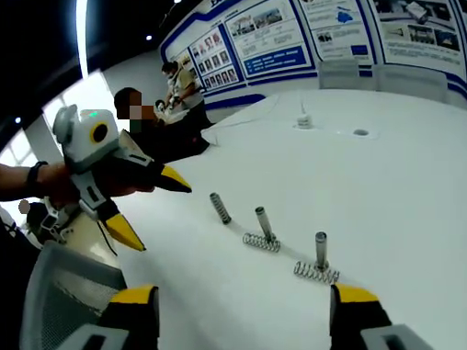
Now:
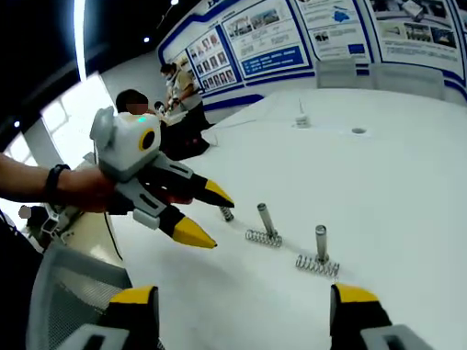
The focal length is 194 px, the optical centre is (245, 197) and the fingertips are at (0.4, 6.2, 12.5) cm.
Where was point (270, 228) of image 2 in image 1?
[268, 232]
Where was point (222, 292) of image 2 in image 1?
[221, 294]
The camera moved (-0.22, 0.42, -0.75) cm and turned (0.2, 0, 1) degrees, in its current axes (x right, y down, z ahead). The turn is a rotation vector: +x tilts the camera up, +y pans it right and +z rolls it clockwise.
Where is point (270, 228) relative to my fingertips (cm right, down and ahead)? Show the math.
Match in image 1: (268, 232)
Lens distortion: small
Corrected for the turn = (268, 232) rotated by (-0.2, 0, -1) degrees = (269, 232)
Parallax in y = 232 − 228 = 4 px, too small to triangulate
Depth by eye ≈ 26.0 cm
Right of the camera ≈ 3.5 cm
Down from the camera ≈ 4.2 cm
Offset = (right, down, depth) − fingertips = (3.5, 4.2, 26.0) − (0.4, 6.2, 12.5) = (3.1, -2.0, 13.5) cm
Between the fingers? no
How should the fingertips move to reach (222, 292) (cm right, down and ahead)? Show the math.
Match in image 1: (221, 294)
Lens distortion: too large to triangulate
Depth by eye ≈ 22.4 cm
Right of the camera ≈ -2.8 cm
Down from the camera ≈ 12.1 cm
Offset = (right, down, depth) − fingertips = (-2.8, 12.1, 22.4) − (0.4, 6.2, 12.5) = (-3.2, 5.9, 9.9) cm
Between the fingers? no
